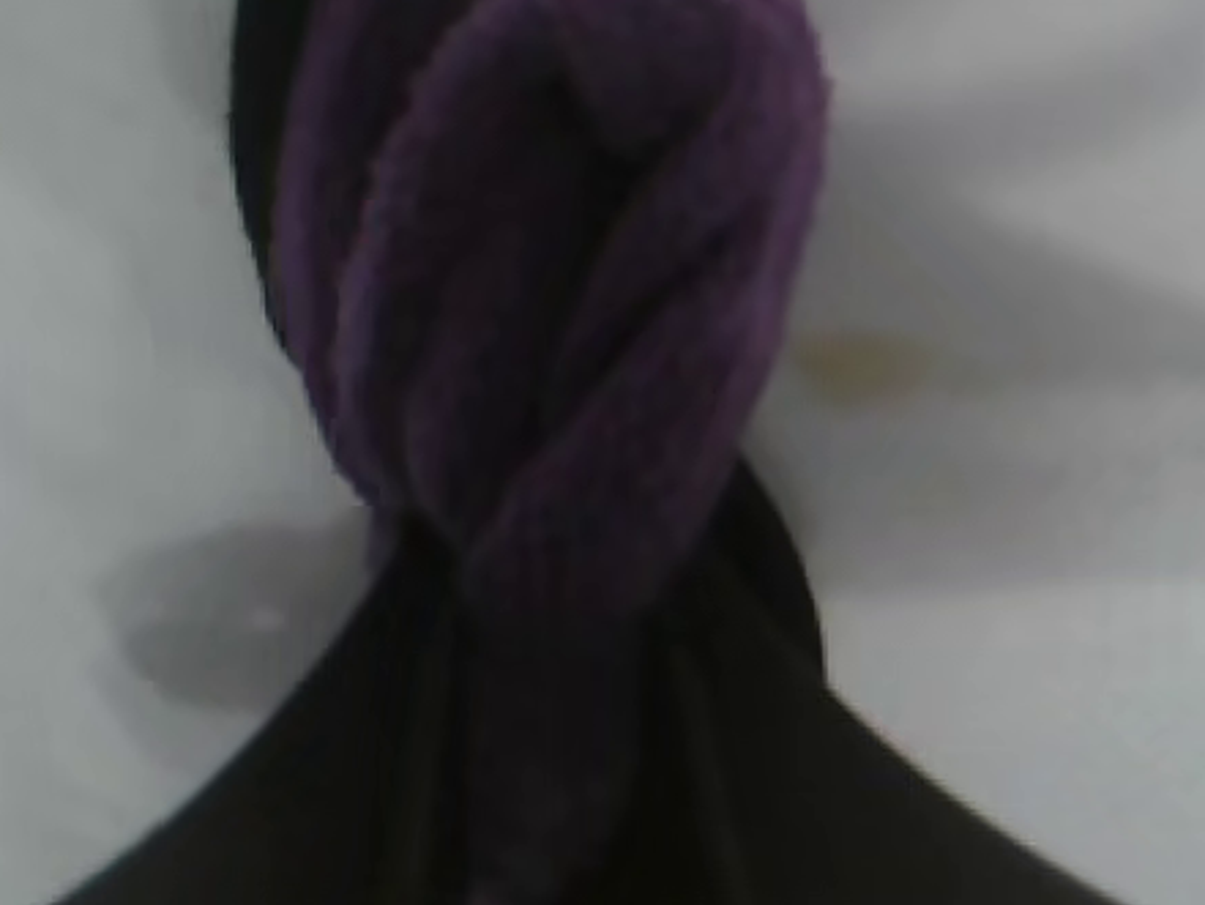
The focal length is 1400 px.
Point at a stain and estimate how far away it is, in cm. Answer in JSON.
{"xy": [859, 367], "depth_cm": 12.7}
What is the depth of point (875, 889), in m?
0.07
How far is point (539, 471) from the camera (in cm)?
10.1
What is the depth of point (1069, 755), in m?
0.13
